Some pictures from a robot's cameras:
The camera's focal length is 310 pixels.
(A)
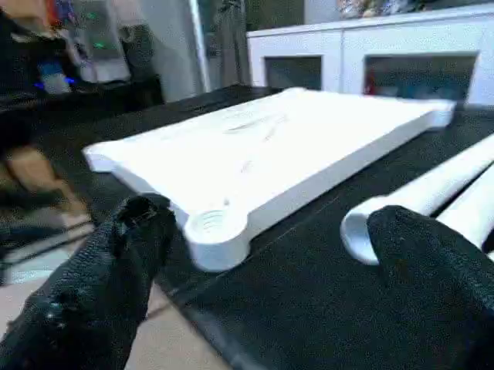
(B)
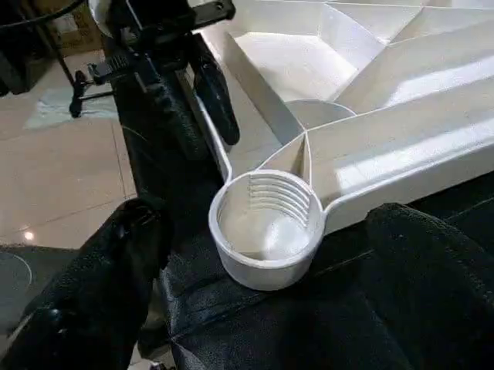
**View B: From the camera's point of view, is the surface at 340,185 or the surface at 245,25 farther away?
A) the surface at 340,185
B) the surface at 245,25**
B

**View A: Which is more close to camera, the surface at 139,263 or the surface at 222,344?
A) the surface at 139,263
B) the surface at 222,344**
A

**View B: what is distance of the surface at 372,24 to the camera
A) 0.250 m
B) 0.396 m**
B

